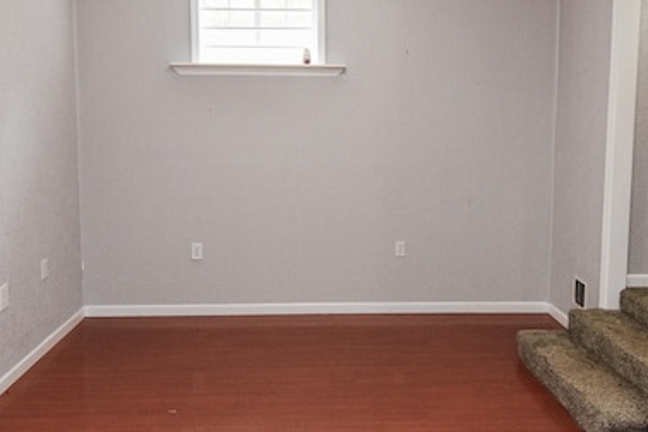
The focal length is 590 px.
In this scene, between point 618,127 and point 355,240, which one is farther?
point 355,240

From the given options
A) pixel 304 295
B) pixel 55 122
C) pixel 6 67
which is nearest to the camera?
pixel 6 67

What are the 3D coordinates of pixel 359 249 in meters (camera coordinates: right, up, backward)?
(0.26, -0.24, -4.38)

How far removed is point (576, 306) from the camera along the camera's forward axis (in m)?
3.96

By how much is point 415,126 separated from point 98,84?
7.48ft

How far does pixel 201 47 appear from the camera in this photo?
413 centimetres

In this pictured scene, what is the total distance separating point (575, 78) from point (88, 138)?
3375 millimetres

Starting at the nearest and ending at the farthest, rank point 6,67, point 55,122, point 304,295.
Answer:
point 6,67 < point 55,122 < point 304,295

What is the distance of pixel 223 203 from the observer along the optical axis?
429cm

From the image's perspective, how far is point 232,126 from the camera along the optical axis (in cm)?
420

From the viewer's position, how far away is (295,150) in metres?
4.25

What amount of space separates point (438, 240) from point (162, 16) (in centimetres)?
256

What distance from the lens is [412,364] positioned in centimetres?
359

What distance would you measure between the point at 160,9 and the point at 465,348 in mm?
3073

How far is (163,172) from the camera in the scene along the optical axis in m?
4.22

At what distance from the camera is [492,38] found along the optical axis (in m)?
4.15

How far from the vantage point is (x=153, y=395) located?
3.18 metres

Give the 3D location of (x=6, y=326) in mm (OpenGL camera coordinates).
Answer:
(-1708, -587, -3199)

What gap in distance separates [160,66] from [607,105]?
2.92m

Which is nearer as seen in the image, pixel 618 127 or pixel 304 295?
pixel 618 127

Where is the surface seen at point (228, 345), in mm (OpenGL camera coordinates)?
(-613, -823, -3855)

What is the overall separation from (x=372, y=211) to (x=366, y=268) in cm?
43

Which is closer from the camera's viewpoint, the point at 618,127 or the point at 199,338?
the point at 618,127
